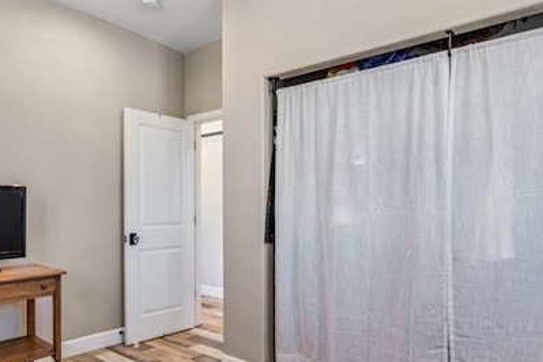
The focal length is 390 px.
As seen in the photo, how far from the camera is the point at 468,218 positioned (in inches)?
83.3

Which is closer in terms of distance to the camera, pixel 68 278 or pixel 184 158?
pixel 68 278

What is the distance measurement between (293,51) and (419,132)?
1.02 m

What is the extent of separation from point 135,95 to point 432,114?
271 centimetres

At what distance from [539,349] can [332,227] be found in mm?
1159

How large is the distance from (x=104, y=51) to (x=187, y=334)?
2837 millimetres

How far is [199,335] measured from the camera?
3816 mm

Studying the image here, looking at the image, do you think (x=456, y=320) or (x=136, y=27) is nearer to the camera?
(x=456, y=320)

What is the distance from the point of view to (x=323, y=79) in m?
2.76

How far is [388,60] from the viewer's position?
98.3 inches

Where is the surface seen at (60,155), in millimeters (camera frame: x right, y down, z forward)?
(-1778, -210, 3149)

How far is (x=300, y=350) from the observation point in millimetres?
2680

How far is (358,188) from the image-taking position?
97.6 inches

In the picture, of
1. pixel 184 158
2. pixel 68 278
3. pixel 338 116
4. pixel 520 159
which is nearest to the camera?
pixel 520 159

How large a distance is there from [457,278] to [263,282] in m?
1.24

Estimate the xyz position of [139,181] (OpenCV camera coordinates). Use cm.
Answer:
(-126, 1, 361)

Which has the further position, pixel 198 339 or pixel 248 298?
pixel 198 339

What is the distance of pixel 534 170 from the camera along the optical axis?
1969 millimetres

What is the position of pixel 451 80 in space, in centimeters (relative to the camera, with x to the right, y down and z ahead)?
(93, -52, 222)

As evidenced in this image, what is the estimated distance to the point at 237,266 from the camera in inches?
115

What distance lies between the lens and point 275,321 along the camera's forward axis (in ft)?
9.13

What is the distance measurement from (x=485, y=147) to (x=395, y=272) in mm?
807

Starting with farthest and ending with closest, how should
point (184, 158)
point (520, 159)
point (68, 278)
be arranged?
point (184, 158)
point (68, 278)
point (520, 159)
